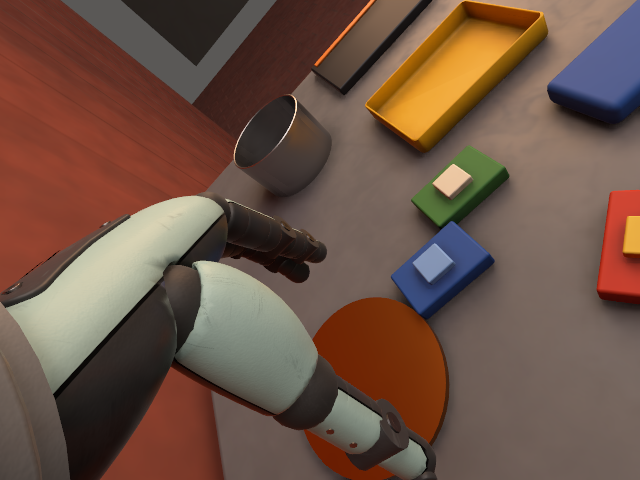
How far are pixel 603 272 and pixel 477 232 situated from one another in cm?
12.1

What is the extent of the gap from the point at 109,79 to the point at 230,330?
1698 millimetres

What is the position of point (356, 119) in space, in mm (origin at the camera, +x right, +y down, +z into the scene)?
(61, -202, 622)

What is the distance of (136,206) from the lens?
35.25 inches

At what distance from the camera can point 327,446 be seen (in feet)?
1.243

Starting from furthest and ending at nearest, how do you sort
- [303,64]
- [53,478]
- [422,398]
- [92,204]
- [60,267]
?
[303,64], [92,204], [422,398], [60,267], [53,478]

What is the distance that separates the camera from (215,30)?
513.2 cm

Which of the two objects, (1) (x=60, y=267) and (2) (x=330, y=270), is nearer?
(1) (x=60, y=267)

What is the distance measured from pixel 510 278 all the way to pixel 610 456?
14.7cm

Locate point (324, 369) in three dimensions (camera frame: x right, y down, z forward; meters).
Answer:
(0.001, 0.033, 0.093)

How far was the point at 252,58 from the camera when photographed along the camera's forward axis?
3.844 meters

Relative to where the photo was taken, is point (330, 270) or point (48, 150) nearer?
point (330, 270)

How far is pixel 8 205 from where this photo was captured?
23.75 inches

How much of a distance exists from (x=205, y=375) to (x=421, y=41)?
0.661m

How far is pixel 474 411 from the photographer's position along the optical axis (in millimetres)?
315

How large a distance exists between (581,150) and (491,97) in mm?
141

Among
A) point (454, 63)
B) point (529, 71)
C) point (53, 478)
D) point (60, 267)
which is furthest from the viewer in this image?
point (454, 63)

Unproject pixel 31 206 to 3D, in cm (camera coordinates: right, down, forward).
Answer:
(-49.8, -5.8, 63.9)

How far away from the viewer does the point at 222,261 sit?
0.695m

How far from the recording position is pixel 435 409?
328 mm

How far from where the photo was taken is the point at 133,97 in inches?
58.64

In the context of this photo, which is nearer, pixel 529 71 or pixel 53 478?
pixel 53 478

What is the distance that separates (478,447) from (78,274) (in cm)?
33.5
